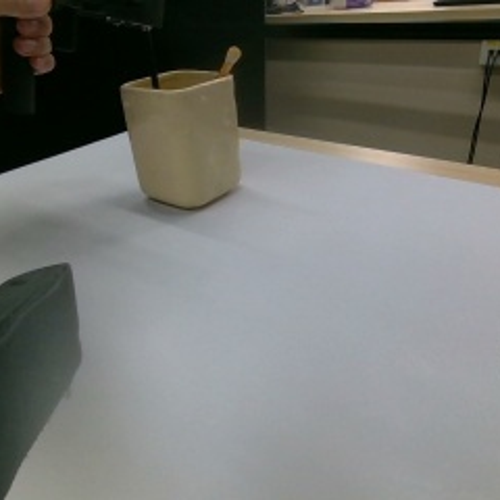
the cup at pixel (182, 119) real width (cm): 10.0
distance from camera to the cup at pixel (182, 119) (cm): 37.8
